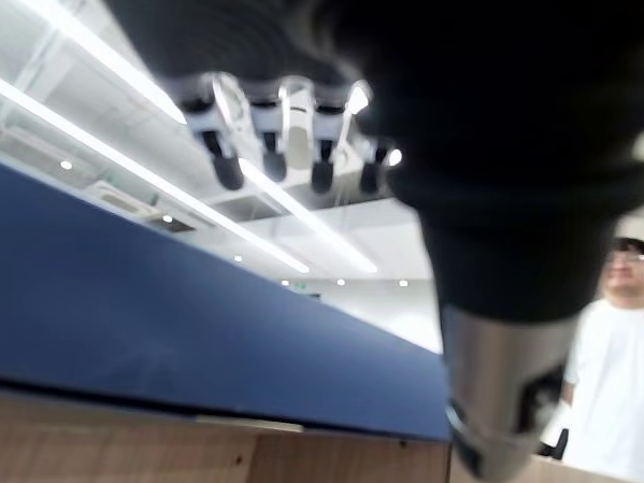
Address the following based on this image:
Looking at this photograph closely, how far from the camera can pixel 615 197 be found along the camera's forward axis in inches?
2.05

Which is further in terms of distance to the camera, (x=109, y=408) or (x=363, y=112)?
(x=109, y=408)

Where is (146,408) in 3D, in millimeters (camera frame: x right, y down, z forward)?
(-50, 47, 91)

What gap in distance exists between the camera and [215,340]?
108 mm

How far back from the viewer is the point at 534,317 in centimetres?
6.7

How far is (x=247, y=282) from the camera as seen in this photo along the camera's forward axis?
0.12 metres

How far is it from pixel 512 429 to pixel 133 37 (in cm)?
13.4

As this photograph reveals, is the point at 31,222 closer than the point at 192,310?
Yes

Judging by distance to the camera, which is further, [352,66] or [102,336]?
[102,336]

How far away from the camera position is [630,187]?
0.173 ft

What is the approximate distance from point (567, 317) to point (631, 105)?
0.04m

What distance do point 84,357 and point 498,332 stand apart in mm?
100

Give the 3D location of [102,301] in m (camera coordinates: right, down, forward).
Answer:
(-0.059, 0.016, 0.087)

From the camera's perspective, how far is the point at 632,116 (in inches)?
1.91

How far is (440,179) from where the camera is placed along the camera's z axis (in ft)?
0.18

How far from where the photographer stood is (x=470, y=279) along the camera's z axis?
6.8 cm

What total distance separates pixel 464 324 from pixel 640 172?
4.5 centimetres

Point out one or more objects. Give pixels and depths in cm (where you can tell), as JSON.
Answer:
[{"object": "blue folder", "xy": [134, 297], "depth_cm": 9.3}, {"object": "white shirt", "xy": [617, 384]}]
